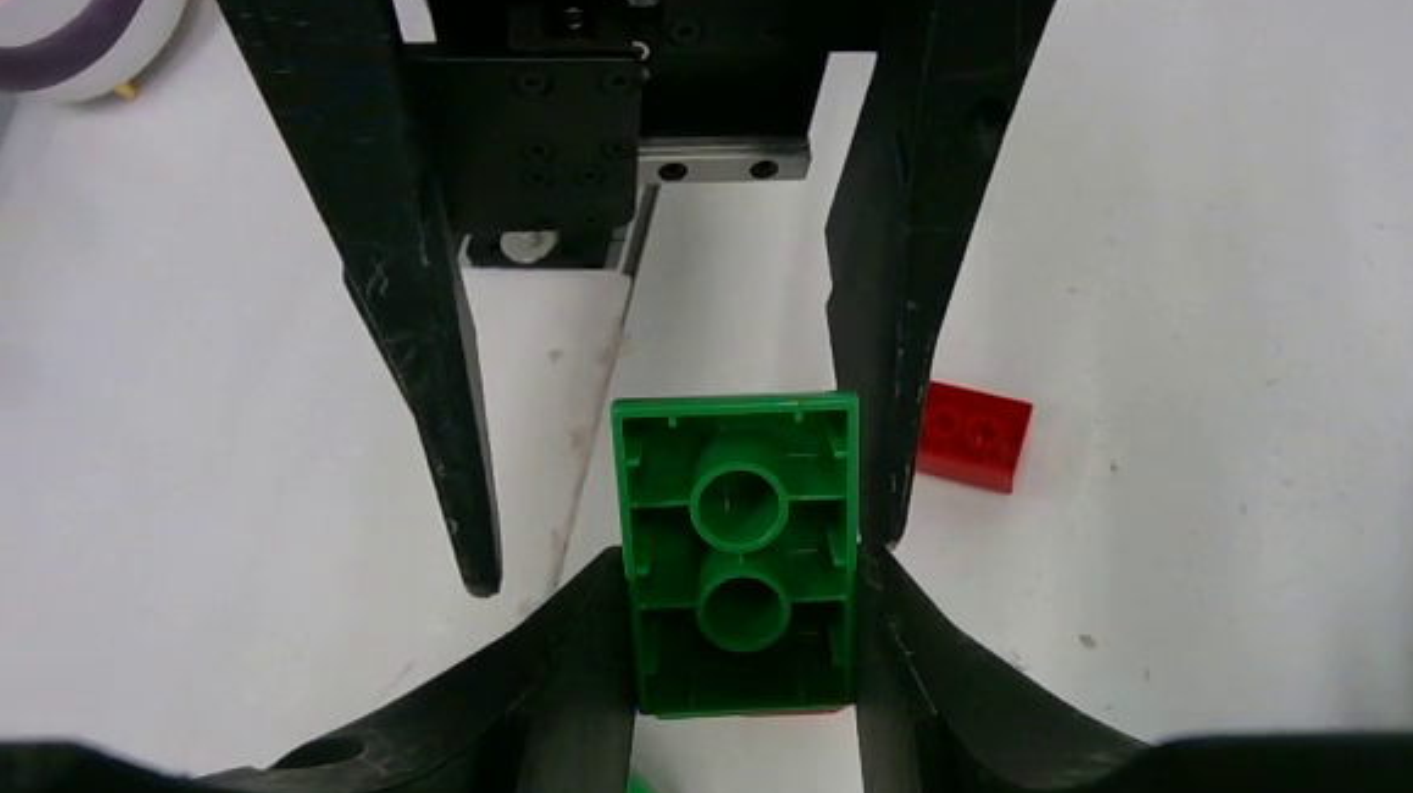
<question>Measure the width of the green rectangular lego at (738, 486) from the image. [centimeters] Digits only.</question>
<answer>3.2</answer>
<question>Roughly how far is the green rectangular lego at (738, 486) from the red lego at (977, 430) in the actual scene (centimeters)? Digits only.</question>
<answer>24.3</answer>
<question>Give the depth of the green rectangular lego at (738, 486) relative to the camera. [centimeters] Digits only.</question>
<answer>14.0</answer>
